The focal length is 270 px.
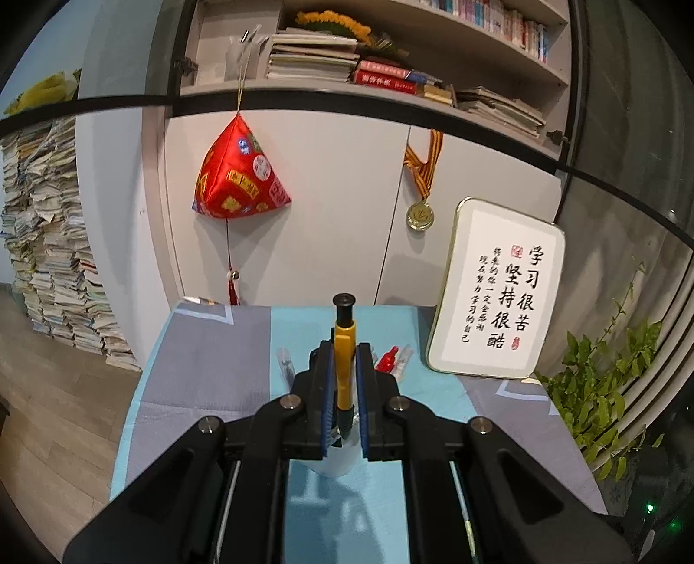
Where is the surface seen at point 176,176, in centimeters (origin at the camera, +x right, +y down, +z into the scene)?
(-37.2, -23.1, 45.3)

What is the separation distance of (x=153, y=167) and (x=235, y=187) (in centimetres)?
25.9

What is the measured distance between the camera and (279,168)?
0.49 meters

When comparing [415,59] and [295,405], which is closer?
[295,405]

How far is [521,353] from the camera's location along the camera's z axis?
330 millimetres

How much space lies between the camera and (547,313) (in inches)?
12.55

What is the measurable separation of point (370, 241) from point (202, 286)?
441 mm

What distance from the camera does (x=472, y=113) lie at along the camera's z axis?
0.56 meters

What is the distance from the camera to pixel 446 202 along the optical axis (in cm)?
57.6

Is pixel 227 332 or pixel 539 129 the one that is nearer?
pixel 227 332

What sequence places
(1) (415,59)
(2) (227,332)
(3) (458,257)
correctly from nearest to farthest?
1. (3) (458,257)
2. (2) (227,332)
3. (1) (415,59)

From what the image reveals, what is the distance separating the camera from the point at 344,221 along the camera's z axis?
575mm

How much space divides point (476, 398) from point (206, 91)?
72.5 cm

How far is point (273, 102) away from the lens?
426 millimetres

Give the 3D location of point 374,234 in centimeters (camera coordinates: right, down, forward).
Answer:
(6.1, -11.2, 60.3)

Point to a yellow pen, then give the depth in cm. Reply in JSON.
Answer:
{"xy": [342, 369], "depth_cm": 11.8}

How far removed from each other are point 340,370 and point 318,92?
0.53 meters

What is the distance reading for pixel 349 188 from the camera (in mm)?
536
